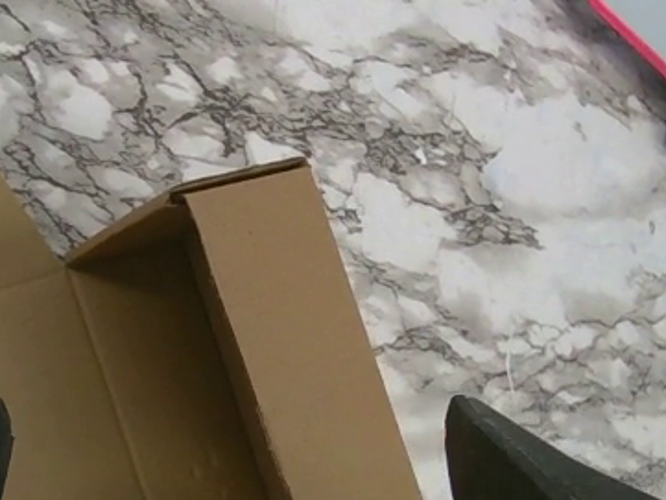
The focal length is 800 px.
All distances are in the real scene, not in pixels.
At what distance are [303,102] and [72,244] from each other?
0.427ft

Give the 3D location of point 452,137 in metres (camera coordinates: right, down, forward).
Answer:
(0.060, -0.057, 0.424)

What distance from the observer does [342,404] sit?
240mm

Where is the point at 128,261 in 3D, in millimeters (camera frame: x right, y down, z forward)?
(-80, 5, 307)

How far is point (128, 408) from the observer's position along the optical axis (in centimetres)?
29.6

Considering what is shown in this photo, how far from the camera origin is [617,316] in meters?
0.47

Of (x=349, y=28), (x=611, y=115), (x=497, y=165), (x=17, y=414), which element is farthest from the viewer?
(x=611, y=115)

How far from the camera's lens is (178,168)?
1.076 ft

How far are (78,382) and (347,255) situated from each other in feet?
0.45

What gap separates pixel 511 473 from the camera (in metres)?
0.11

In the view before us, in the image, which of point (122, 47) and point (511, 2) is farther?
point (511, 2)

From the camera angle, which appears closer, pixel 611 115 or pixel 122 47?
pixel 122 47

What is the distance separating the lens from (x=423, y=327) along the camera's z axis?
388mm

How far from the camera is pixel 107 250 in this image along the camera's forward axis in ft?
0.93

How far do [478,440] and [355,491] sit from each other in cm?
11.8

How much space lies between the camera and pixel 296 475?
8.89 inches

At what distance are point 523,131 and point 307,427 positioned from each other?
0.904ft

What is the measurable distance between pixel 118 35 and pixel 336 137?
4.31 inches

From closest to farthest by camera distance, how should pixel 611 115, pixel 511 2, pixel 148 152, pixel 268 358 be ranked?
pixel 268 358 → pixel 148 152 → pixel 511 2 → pixel 611 115

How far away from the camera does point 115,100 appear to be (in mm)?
318

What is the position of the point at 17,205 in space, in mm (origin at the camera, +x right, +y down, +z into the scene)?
(-116, -16, 286)

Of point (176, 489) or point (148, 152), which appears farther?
point (148, 152)

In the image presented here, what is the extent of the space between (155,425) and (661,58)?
0.37 metres
